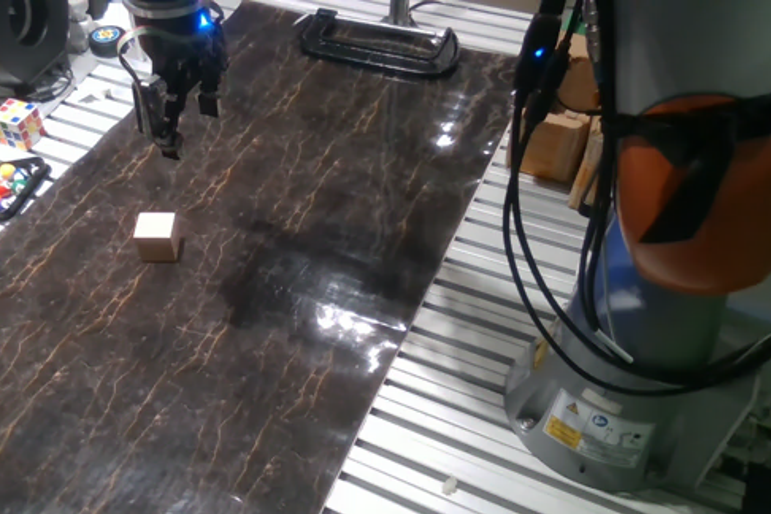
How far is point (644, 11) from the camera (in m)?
0.46
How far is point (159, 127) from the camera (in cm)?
75.6
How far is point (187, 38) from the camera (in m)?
0.72
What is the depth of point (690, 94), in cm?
46.3
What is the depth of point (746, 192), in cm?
46.8
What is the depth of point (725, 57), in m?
0.45
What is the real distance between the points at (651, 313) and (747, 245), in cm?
9.4
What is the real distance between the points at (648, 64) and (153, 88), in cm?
44.8
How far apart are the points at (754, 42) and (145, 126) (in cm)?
53.9
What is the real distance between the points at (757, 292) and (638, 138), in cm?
13.5
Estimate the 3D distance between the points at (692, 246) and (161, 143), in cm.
52.4
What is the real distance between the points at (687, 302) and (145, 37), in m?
0.54
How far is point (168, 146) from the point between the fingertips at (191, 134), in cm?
5.6
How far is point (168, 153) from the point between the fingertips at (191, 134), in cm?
5.6
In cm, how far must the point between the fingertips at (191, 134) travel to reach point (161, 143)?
6.0
